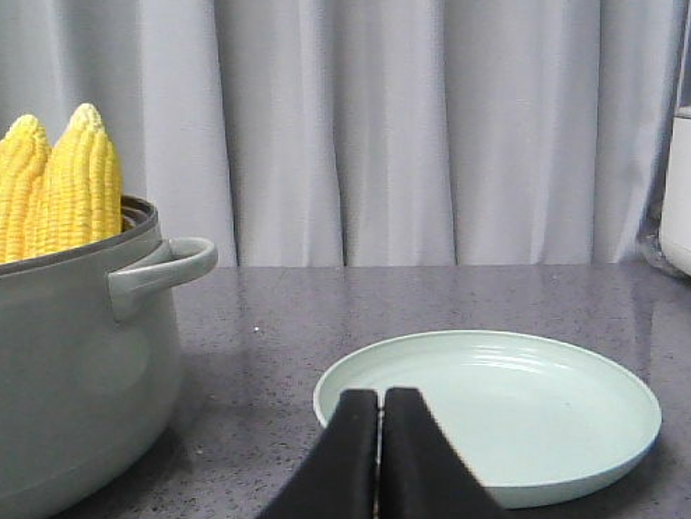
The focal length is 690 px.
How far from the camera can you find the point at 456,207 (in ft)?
2.59

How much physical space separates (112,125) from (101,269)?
506 mm

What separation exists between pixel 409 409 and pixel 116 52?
75.4cm

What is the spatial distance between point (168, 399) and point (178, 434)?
2.10 inches

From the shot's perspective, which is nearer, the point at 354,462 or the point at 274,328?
the point at 354,462

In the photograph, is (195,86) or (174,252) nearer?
(174,252)

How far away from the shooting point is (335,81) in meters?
0.76

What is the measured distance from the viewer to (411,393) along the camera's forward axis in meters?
0.12

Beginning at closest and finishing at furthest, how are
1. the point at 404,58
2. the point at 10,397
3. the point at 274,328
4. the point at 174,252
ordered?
1. the point at 10,397
2. the point at 174,252
3. the point at 274,328
4. the point at 404,58

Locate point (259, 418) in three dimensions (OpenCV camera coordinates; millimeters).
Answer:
(-55, 102, 449)

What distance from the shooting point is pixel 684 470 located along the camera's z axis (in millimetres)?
372

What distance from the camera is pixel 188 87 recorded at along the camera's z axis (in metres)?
0.76

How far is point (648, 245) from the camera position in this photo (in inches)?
29.55

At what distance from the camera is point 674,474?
368 millimetres

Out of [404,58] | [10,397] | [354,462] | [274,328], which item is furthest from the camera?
[404,58]

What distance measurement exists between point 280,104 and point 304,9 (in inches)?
4.13

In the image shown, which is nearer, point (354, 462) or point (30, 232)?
point (354, 462)

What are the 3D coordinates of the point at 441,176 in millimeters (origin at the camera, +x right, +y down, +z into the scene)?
(107, -91, 766)

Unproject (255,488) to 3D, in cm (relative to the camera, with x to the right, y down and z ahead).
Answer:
(-4.8, 12.2, 37.3)

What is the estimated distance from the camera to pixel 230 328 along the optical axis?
615 mm

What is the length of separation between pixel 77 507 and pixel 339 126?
1.670 ft

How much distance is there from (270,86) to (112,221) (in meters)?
0.40

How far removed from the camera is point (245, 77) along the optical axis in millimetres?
773
